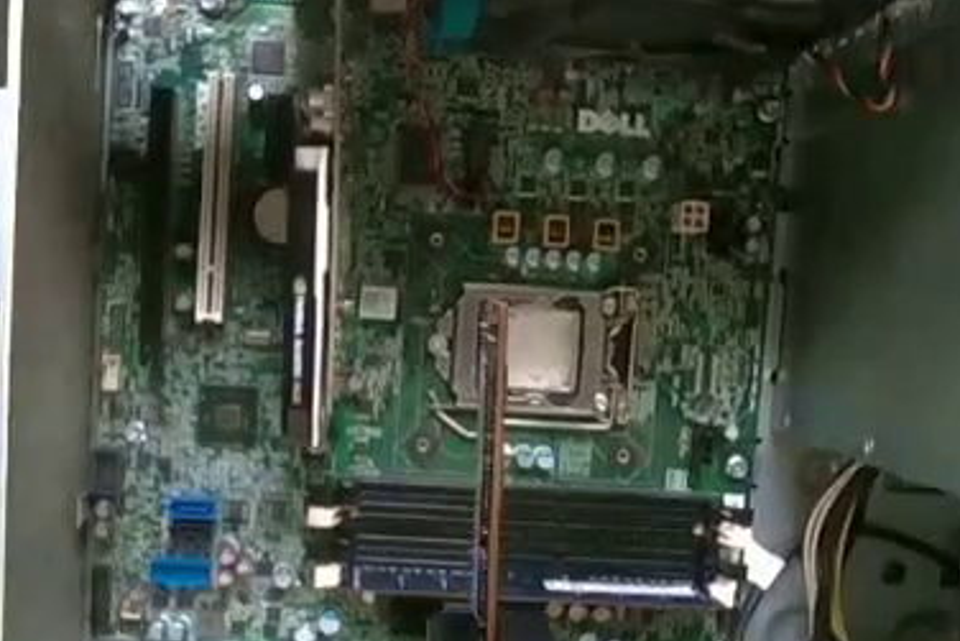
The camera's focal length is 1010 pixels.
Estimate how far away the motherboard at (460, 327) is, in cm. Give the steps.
Physical size ≈ 24.5 cm
Edge pixels: (99, 307), (762, 345)
Size in pixels = sqrt((762 - 99)^2 + (345 - 307)^2) = 664 px
Distance = focal length * physical size / size in pixels = 1010 * 24.5 / 664 = 37.3 cm
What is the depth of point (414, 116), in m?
0.366
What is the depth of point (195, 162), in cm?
35.9
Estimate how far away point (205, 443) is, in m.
0.371
